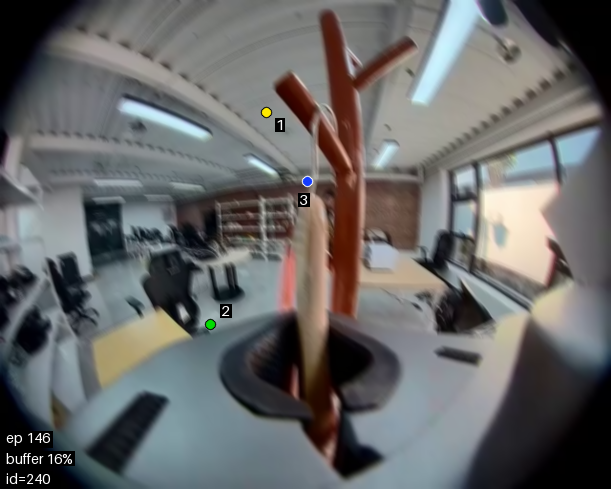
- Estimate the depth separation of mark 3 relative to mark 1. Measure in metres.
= 2.79
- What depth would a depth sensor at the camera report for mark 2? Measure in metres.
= 1.65
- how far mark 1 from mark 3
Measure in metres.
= 2.87
